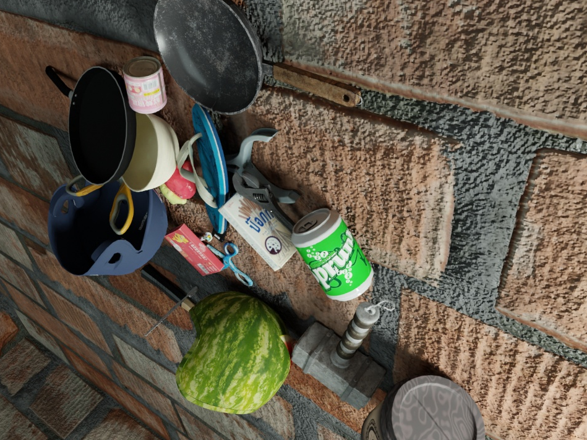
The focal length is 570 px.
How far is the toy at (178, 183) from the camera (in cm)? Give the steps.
Edge pixels: (160, 192), (190, 162)
Actual span across the view ≈ 8.5 cm
Span in the image = √((190 − 160)² + (192 − 162)²) = 42 px
Distance = focal length × actual span ÷ span in the image = 570 × 8.5 ÷ 42 = 115.4 cm
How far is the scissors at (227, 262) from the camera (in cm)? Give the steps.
Edge pixels: (206, 244), (253, 285)
Actual span across the view ≈ 13.5 cm
Span in the image = √((253 − 206)² + (285 − 244)²) = 62 px
Distance = focal length × actual span ÷ span in the image = 570 × 13.5 ÷ 62 = 124.1 cm
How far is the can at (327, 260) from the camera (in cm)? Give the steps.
Edge pixels: (307, 214), (360, 295)
Actual span across the view ≈ 15.8 cm
Span in the image = √((360 − 307)² + (295 − 214)²) = 97 px
Distance = focal length × actual span ÷ span in the image = 570 × 15.8 ÷ 97 = 92.8 cm
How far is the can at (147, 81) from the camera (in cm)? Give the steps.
Edge pixels: (145, 55), (145, 114)
Actual span across the view ≈ 10.1 cm
Span in the image = 114 − 55 = 59 px
Distance = focal length × actual span ÷ span in the image = 570 × 10.1 ÷ 59 = 97.6 cm
